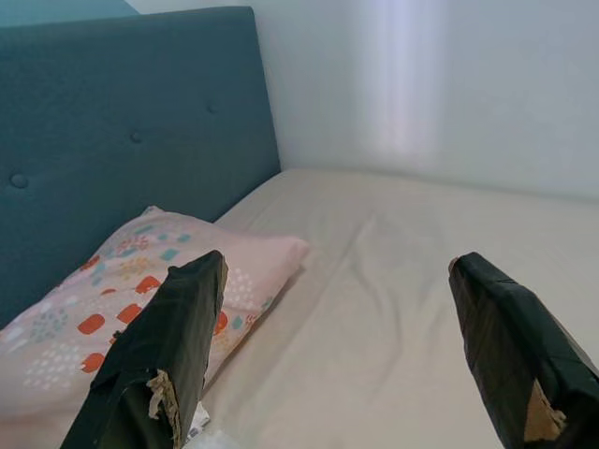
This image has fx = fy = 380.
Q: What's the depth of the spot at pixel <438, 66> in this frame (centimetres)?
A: 80.4 cm.
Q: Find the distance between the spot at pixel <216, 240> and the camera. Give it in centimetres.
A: 59.6 cm.
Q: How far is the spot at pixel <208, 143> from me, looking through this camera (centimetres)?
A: 87.5 cm.
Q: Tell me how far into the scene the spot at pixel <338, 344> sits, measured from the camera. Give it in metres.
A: 0.556 m.
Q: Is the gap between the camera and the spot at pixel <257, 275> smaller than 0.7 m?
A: Yes.
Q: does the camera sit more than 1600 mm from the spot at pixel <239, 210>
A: No.
